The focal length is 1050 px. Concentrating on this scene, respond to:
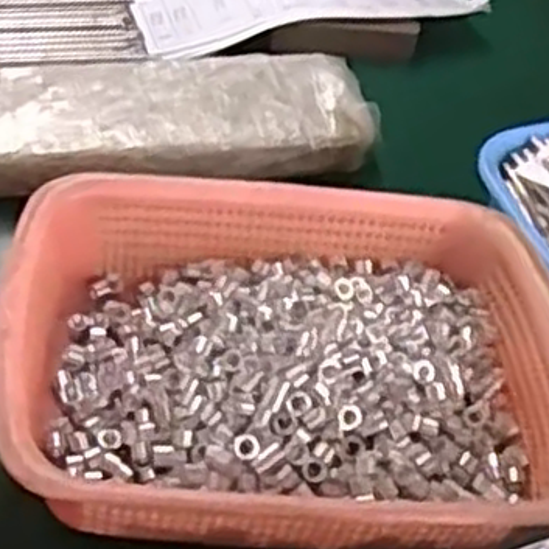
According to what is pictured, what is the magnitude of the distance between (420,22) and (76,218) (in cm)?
38.1

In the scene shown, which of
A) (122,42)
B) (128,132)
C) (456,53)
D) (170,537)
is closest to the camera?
(170,537)

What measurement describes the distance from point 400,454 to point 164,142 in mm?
266

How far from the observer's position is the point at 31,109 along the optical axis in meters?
0.678

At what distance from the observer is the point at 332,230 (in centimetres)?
62.4

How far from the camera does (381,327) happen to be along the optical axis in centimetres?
57.0

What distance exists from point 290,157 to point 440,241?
134mm

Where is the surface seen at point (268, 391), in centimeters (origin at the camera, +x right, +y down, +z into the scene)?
(-0.3, 5.8, 52.8)

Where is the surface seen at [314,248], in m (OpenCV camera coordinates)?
(0.024, -0.016, 0.629)

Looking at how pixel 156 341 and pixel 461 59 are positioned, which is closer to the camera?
pixel 156 341

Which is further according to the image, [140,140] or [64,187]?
[140,140]

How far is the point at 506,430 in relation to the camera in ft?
1.890

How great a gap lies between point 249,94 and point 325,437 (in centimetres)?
29.7

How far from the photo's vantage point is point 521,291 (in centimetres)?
60.1

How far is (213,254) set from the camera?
2.043ft

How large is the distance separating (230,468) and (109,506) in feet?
0.230

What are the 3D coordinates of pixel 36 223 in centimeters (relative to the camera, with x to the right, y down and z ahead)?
(-12.7, -2.7, 55.2)

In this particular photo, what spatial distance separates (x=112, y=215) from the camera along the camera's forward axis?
59.5 centimetres

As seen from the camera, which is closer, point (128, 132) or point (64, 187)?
point (64, 187)

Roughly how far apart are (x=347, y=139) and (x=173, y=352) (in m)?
0.231

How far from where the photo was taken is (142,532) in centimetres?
49.9

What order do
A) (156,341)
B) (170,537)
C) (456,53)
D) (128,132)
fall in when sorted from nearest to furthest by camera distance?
(170,537), (156,341), (128,132), (456,53)

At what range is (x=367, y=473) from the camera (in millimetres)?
528
